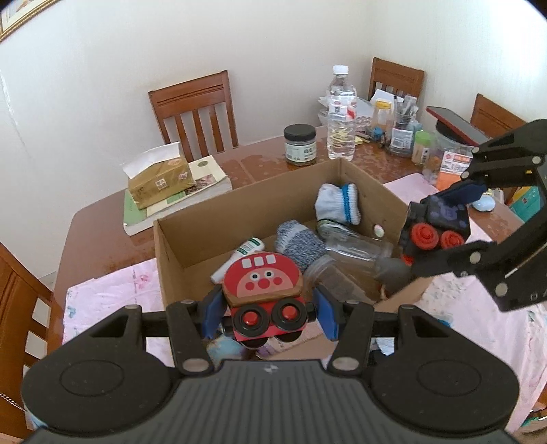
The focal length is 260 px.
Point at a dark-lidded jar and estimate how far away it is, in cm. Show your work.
Location: (300, 145)
Endpoints: (284, 145), (316, 144)
Apparent size = √((316 - 284)² + (145 - 144)²) = 32 px
Actual size ≈ 6.9 cm
Depth = focal length · actual size / apparent size = 260 · 6.9 / 32 = 56.1 cm
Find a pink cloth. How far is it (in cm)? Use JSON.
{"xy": [113, 293], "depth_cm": 34.4}
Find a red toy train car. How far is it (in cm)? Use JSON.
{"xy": [265, 293], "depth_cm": 13.7}
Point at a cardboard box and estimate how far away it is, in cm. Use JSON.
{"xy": [246, 204], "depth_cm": 34.7}
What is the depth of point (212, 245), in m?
0.37
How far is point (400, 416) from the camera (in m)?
0.04
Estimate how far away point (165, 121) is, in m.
1.06
